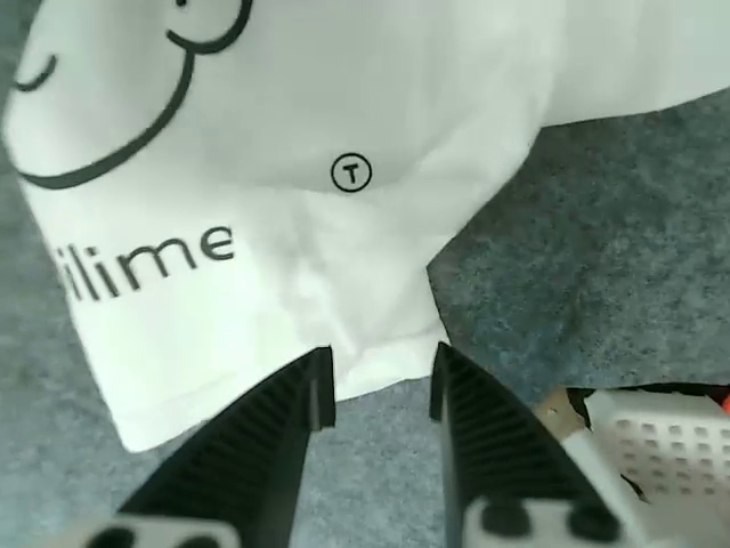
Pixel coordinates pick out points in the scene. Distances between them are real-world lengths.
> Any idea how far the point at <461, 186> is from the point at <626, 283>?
Approx. 76 mm.
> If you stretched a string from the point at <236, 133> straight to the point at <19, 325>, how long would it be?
Approx. 108 mm.
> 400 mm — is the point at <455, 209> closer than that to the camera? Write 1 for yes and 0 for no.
1
